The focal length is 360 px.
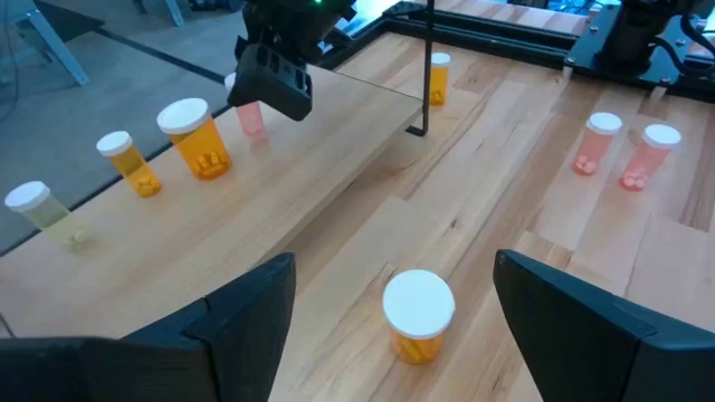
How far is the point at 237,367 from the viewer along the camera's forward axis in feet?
0.23

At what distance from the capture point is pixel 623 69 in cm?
45.4

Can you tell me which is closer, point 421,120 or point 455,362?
point 455,362

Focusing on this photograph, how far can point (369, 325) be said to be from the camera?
0.952ft

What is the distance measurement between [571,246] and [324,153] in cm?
24.5

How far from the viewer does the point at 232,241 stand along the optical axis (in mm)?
303

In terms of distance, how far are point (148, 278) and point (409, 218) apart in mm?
234

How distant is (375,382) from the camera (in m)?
0.26

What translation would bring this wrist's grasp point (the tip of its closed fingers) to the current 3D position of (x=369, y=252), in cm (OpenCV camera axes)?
(-0.3, 2.6, 22.6)

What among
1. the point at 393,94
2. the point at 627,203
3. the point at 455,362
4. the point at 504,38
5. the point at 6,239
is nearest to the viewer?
the point at 455,362

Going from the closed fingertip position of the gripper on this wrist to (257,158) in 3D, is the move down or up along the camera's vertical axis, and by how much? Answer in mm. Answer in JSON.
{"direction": "up", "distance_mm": 67}

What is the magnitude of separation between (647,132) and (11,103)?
3359 millimetres

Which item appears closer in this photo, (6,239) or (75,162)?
(6,239)

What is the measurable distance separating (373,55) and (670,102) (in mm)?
404

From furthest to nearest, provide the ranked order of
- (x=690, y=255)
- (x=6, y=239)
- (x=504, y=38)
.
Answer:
(x=6, y=239) > (x=504, y=38) > (x=690, y=255)

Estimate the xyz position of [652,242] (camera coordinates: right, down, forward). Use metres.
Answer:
(0.256, 0.034, 0.314)

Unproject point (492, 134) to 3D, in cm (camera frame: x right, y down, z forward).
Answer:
(15.5, -8.3, 42.9)

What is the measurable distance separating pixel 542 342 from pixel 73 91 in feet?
10.48

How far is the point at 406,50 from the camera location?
1.911 feet

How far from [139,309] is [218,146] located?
157mm

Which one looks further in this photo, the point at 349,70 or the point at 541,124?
the point at 349,70

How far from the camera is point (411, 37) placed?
61.3 centimetres

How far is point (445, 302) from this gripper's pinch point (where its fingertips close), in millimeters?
132

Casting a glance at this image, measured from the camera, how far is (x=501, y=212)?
35.2cm

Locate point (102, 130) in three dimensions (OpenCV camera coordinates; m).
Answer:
(-1.509, -0.434, 2.086)

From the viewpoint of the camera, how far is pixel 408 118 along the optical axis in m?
0.39

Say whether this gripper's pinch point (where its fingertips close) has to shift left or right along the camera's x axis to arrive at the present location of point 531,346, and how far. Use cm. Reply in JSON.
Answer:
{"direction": "right", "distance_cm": 3.1}
